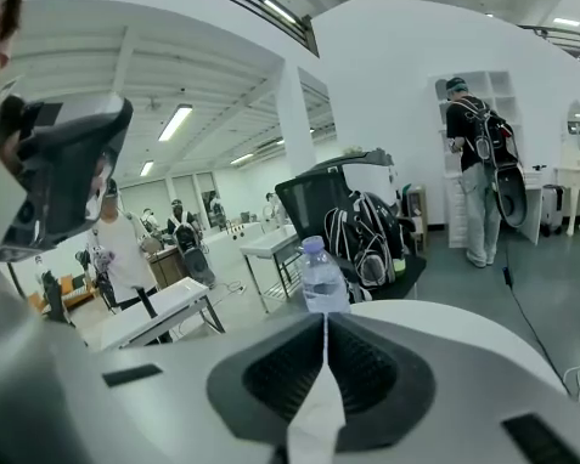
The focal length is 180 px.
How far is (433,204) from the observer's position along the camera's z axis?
1.819 metres

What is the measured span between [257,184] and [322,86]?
3.542 m

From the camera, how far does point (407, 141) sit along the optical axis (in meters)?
1.756

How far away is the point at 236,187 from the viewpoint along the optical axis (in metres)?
5.528

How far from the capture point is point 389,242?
25.47 inches

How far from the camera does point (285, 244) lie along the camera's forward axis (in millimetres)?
1605

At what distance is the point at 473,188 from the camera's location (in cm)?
90.5

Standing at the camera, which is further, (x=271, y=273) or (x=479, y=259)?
(x=271, y=273)

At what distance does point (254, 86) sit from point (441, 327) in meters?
3.301

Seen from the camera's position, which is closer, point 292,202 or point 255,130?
point 292,202

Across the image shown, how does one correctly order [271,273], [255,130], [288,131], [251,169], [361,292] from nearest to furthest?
[361,292] < [288,131] < [271,273] < [255,130] < [251,169]

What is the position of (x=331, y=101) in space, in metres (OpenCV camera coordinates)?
(0.525, -1.873, 2.203)

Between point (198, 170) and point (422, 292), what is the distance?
6001 mm

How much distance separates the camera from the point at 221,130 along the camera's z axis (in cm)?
367.8

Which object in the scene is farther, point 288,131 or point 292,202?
point 288,131

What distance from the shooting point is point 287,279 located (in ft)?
6.038

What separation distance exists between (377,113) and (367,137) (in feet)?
1.125

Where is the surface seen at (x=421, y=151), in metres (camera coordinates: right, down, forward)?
(1.531, -0.971, 1.693)

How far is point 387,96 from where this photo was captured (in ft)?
5.587

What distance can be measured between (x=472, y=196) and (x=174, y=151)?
18.207 feet

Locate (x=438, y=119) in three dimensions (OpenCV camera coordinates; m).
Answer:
(1.551, -1.228, 1.351)

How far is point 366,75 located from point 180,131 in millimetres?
3447

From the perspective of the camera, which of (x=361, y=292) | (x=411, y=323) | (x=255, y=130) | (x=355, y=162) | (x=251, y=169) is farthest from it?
(x=251, y=169)
